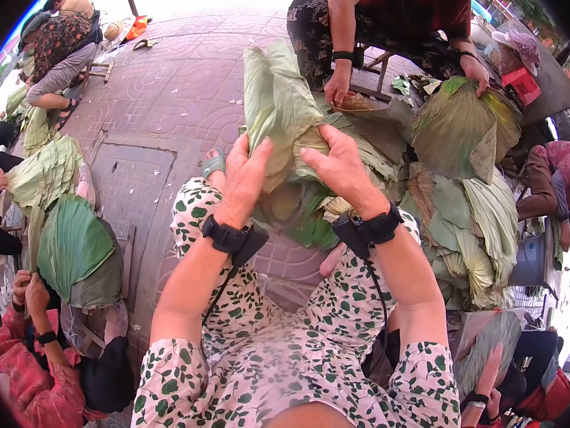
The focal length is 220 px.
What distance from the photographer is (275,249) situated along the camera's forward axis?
27.74 inches

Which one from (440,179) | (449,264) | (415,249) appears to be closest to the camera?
(415,249)

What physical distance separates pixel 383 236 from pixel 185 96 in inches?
39.11

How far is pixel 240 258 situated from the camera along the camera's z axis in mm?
326

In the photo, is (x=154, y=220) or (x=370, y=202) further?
(x=154, y=220)

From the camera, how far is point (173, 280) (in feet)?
0.88

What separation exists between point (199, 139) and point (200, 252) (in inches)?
25.13

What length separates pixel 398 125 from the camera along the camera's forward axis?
651 mm

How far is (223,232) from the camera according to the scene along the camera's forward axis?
0.28 metres

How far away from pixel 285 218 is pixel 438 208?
0.61 meters

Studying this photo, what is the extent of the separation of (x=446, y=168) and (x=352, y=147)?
44.6 cm

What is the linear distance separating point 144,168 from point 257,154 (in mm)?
696

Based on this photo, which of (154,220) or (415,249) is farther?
(154,220)

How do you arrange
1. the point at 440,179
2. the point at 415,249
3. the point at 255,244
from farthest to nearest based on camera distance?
the point at 440,179 > the point at 255,244 > the point at 415,249

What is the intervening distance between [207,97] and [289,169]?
30.37 inches

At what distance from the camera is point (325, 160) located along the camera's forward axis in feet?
0.86

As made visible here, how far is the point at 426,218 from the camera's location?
67.5 centimetres

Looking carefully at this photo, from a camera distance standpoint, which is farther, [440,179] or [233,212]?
[440,179]

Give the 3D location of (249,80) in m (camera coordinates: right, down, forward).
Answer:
(-0.059, -0.223, 0.314)

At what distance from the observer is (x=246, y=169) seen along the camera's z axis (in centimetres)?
27.9

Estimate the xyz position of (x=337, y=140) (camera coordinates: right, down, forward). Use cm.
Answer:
(6.5, -9.1, 25.8)

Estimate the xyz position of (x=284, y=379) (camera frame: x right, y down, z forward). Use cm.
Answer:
(-0.2, 21.2, 22.3)

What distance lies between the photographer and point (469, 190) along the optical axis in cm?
54.6
